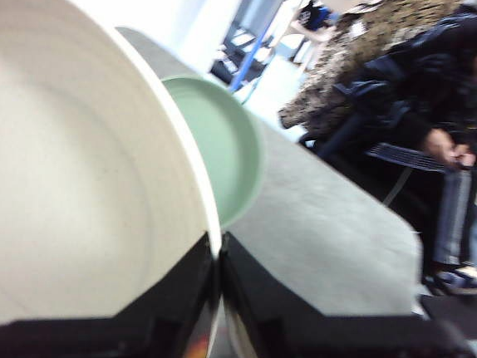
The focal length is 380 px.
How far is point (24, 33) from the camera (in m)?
0.142
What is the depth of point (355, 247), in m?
0.656
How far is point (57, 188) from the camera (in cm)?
16.2
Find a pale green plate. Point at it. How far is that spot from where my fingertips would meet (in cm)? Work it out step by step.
Where the fingertips would meet: pixel (217, 244), depth ≈ 13.3 cm
Pale green plate: pixel (226, 134), depth ≈ 46.8 cm
Forward = object depth − fingertip depth = 46.8 − 13.3 = 33.5 cm
Right of the fingertips ≈ 1.1 cm
Down from the fingertips ≈ -7.0 cm
Straight-line distance = √(forward² + right² + down²) = √(33.5² + 1.1² + (-7.0)²) = 34.2 cm
